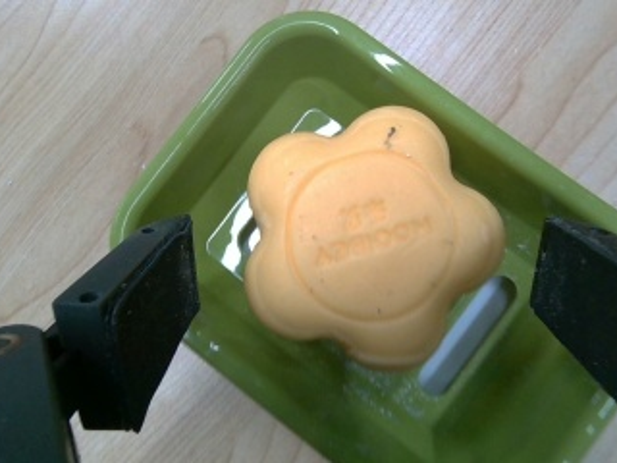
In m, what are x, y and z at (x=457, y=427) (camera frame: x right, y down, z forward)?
(0.043, 0.057, 0.120)

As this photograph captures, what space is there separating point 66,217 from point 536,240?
15.5 cm

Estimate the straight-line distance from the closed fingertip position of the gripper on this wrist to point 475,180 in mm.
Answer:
41

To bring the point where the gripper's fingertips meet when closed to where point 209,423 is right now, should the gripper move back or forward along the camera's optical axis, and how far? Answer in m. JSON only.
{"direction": "forward", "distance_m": 0.026}

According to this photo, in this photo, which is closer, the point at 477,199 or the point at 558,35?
the point at 477,199

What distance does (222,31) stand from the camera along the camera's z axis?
14.9 cm

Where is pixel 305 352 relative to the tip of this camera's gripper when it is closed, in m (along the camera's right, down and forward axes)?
(-0.014, 0.028, 0.010)

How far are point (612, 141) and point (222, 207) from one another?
130 millimetres

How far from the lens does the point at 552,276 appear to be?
86 mm

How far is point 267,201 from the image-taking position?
100mm

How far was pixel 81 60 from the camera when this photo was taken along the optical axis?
15.3 centimetres

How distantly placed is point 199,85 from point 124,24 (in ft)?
0.121

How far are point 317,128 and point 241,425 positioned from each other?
9.9cm

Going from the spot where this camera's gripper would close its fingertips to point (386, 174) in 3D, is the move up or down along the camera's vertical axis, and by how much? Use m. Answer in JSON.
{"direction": "up", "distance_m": 0.020}

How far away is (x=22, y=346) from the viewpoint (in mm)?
63

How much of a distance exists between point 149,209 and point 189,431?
0.077 meters

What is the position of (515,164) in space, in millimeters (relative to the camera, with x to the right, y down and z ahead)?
(52, -17, 104)

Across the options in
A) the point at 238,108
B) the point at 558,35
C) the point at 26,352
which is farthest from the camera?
the point at 558,35

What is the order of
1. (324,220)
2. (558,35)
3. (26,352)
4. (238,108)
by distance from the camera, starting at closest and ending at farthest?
(26,352) → (324,220) → (238,108) → (558,35)

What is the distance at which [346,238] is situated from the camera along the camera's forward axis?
94mm

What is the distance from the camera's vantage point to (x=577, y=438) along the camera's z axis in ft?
0.316

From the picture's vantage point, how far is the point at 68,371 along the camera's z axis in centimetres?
6.5

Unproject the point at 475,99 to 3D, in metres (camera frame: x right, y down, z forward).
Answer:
(0.056, -0.045, 0.139)

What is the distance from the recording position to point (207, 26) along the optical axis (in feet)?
0.490

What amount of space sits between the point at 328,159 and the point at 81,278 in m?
0.057

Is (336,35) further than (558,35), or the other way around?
(558,35)
